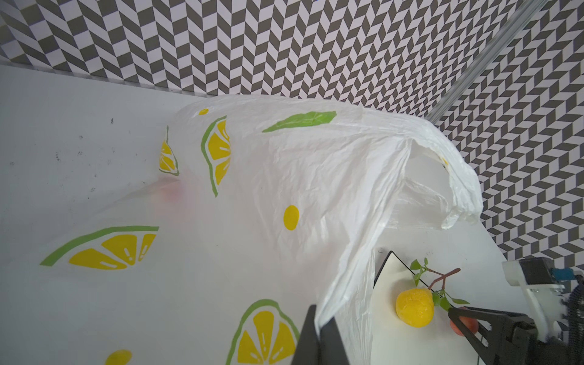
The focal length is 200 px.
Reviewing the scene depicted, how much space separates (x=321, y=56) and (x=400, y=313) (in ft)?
1.780

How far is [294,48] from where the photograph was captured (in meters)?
0.472

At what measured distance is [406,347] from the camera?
1.076 feet

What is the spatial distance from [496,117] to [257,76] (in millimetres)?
730

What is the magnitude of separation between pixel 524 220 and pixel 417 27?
1.924ft

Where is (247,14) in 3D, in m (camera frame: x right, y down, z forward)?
(-0.117, -0.327, 0.398)

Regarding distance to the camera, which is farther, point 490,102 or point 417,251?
point 490,102

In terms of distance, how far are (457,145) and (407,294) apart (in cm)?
65.8

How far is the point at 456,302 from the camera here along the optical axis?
40.4 centimetres

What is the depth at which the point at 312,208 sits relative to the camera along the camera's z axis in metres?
0.115

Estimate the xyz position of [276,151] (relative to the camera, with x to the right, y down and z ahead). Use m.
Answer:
(-0.022, -0.028, 0.147)

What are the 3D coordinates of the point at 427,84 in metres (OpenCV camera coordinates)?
(0.402, -0.343, 0.681)

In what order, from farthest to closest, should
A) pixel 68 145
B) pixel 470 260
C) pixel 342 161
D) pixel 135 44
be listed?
pixel 470 260, pixel 135 44, pixel 68 145, pixel 342 161

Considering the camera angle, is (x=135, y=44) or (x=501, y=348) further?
(x=135, y=44)

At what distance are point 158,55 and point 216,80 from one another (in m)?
0.109

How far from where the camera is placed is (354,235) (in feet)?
0.320

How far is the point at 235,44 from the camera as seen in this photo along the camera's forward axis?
430mm

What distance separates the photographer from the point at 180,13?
369mm

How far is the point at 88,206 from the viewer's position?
27.6cm

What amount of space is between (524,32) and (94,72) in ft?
3.440

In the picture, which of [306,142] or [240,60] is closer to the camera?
[306,142]

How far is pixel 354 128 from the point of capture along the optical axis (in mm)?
138

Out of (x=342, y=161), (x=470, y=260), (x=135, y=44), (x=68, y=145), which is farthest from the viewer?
(x=470, y=260)
